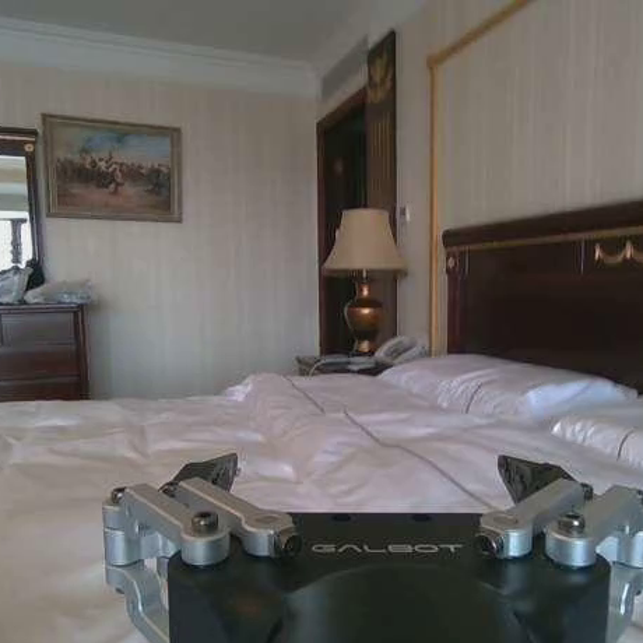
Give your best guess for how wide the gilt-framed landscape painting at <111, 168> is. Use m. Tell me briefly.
Around 0.80 metres, I'd say.

